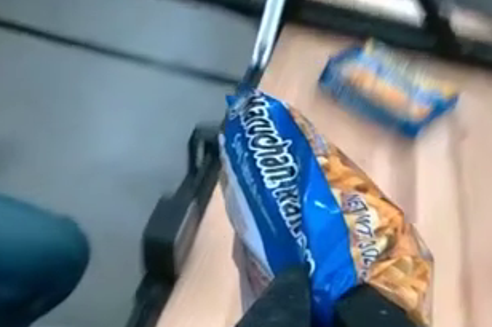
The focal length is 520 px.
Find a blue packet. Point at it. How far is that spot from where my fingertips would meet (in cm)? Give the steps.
Where the fingertips would meet: at (304, 282), depth ≈ 10.9 cm
Blue packet: at (376, 85), depth ≈ 57.0 cm
Ahead = object depth - fingertip depth = 57.0 - 10.9 = 46.1 cm
Right of the fingertips ≈ 12.5 cm
Down from the fingertips ≈ -13.9 cm
Distance = √(ahead² + right² + down²) = √(46.1² + 12.5² + (-13.9)²) = 49.7 cm
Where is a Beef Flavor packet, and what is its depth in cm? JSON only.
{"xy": [317, 217], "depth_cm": 10.6}
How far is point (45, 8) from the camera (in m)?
2.360
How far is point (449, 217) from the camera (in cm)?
48.0
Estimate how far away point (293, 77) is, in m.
0.614
